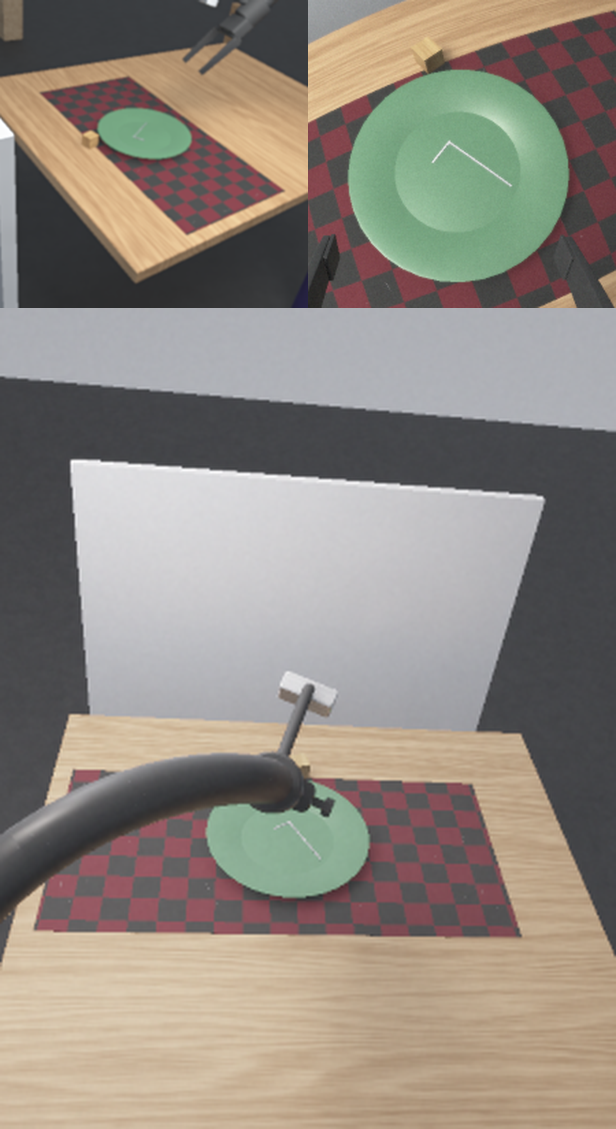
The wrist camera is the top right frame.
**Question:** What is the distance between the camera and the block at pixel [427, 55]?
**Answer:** 378 mm

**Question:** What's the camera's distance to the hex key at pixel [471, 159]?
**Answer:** 355 mm

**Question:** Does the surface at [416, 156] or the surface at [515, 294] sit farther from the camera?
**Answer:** The surface at [416, 156]

